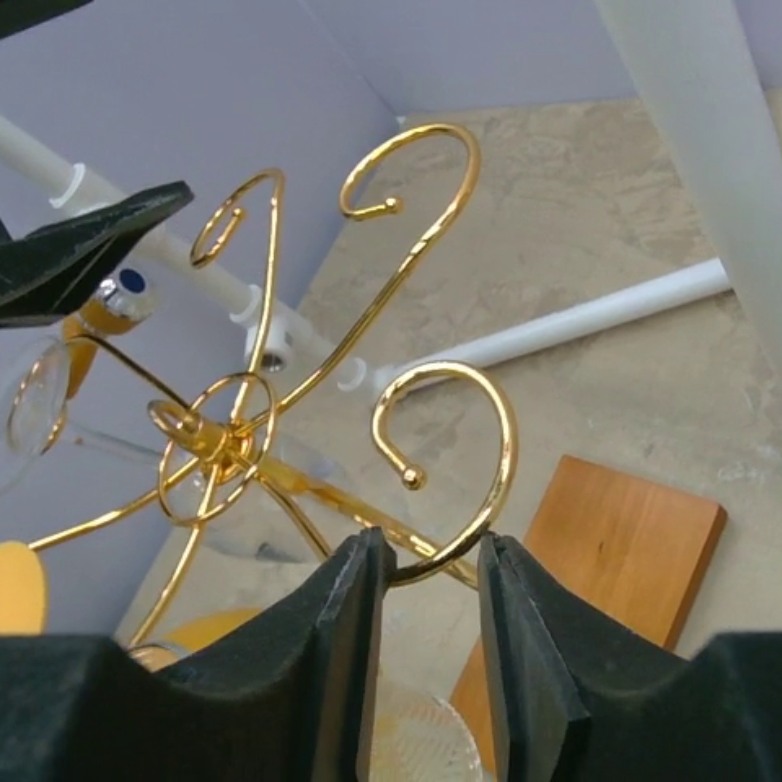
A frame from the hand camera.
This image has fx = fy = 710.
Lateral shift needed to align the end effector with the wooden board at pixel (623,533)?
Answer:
Right by 12.1 cm.
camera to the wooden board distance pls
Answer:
Roughly 46.3 cm.
